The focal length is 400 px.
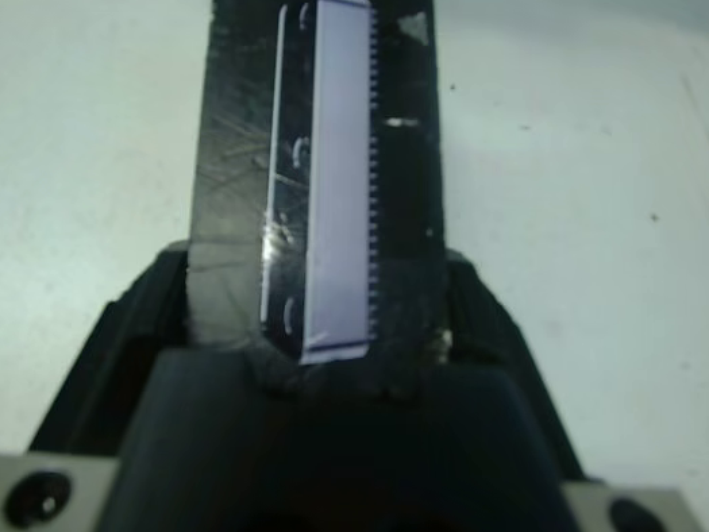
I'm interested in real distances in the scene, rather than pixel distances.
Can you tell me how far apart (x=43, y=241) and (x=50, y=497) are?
7.3 centimetres

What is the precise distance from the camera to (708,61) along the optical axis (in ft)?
0.717

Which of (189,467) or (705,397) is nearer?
(189,467)

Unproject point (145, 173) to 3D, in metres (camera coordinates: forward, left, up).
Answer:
(0.108, 0.059, 0.026)

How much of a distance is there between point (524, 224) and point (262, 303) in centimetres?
10.2

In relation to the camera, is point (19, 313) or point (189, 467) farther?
point (19, 313)

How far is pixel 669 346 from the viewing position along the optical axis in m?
0.147

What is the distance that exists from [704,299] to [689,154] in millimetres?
66

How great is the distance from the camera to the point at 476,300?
90mm

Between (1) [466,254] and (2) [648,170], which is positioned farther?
(2) [648,170]

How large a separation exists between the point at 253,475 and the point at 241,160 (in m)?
0.069

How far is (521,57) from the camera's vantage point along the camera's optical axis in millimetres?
174

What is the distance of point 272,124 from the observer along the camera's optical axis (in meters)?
0.094

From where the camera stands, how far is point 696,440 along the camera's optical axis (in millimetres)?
138

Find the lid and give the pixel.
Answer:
(320, 177)

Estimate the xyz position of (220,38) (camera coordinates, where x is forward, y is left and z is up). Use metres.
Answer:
(0.098, 0.033, 0.056)

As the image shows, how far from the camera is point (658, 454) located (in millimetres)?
131

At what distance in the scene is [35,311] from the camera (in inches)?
3.48
